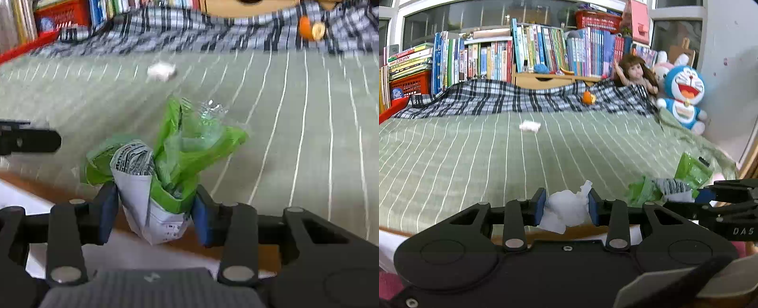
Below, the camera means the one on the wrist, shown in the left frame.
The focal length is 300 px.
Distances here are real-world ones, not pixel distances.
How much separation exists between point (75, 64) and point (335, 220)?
0.507m

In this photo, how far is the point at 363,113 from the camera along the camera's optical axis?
0.291m

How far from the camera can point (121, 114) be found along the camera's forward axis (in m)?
0.357

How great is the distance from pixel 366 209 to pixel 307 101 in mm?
175

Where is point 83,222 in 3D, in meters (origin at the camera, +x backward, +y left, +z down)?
(-0.088, 0.033, 0.023)

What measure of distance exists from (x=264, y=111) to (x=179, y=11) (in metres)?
0.522

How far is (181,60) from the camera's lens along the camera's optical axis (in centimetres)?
49.4

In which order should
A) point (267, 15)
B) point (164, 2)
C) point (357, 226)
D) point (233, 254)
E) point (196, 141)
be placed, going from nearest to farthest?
point (233, 254), point (196, 141), point (357, 226), point (267, 15), point (164, 2)

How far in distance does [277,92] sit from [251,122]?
0.081 meters

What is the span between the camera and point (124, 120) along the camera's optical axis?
344 millimetres

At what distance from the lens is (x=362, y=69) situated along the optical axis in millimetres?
368

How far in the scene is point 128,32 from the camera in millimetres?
774

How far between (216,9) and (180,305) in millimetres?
750

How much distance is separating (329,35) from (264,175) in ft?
1.539

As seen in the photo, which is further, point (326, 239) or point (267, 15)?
point (267, 15)

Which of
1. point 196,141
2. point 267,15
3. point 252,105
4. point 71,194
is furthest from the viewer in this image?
point 267,15

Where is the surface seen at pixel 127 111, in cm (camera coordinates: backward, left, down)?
(-36.3, 7.7, -5.3)

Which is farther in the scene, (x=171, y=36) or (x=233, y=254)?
(x=171, y=36)

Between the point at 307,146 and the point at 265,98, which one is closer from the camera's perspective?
the point at 307,146

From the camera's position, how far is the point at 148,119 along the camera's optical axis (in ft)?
1.103

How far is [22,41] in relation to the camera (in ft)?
2.678

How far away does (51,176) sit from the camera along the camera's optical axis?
27.0 cm

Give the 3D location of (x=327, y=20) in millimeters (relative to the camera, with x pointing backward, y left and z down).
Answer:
(-581, -329, -296)
